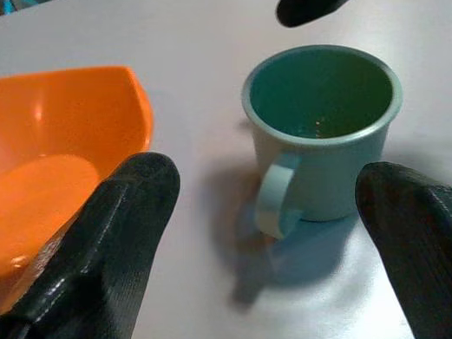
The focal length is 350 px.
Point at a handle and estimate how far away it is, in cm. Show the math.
Pixel: (276, 220)
Edges: (278, 156), (278, 237)
Size in pixels = 237 - 156 = 81 px
Real size ≈ 4.3 cm
Depth = focal length · real size / size in pixels = 350 · 4.3 / 81 = 18.6 cm
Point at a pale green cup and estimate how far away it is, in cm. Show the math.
Pixel: (322, 103)
Edges: (316, 45), (336, 218)
Size in pixels = √((336 - 316)² + (218 - 45)²) = 174 px
Real size ≈ 10.6 cm
Depth = focal length · real size / size in pixels = 350 · 10.6 / 174 = 21.3 cm
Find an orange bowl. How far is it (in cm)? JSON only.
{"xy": [42, 136], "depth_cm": 27.5}
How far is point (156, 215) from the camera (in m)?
0.09
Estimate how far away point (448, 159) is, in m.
0.25
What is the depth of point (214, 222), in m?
0.22
